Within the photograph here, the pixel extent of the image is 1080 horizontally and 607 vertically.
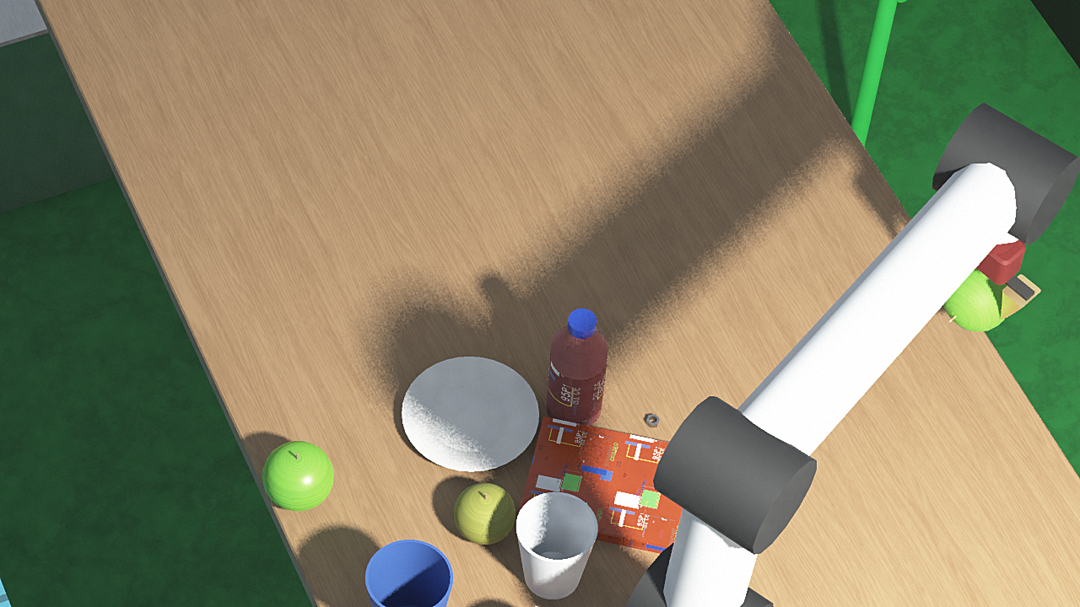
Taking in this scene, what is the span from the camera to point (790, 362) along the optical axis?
103.15 inches

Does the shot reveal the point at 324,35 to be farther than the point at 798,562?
Yes

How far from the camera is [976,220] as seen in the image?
2.747 m

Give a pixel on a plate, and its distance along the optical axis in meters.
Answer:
[470,414], 3.062 meters

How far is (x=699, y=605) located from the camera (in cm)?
267.0

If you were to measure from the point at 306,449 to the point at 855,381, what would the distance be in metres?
0.636

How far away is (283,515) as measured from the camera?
298.1 cm

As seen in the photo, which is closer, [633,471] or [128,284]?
[633,471]

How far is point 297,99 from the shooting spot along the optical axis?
130.35 inches

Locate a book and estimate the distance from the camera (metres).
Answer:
(606, 481), 3.006 metres

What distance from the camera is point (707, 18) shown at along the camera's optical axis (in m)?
3.414

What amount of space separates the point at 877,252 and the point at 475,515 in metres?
0.608

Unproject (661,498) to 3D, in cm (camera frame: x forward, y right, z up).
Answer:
(299.7, 13.0, -20.8)

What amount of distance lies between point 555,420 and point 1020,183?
1.923 feet

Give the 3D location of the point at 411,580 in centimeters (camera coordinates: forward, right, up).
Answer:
(289.0, -13.2, -28.5)

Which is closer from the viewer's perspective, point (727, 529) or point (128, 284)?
point (727, 529)

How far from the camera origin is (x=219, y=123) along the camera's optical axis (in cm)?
328.5

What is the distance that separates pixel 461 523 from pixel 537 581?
10.4cm

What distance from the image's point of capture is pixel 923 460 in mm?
3059
